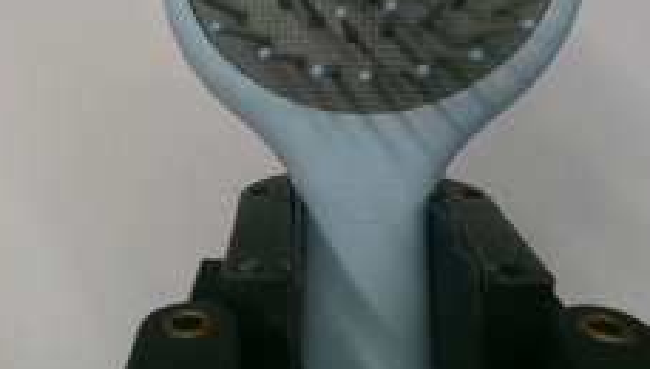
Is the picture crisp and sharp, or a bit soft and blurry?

A bit soft and blurry

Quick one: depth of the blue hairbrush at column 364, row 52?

95 millimeters

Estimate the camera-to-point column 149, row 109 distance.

241 millimeters

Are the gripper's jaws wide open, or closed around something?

Closed around something

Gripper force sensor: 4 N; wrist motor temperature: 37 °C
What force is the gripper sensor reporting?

4 N

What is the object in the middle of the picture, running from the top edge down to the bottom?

A light blue hairbrush

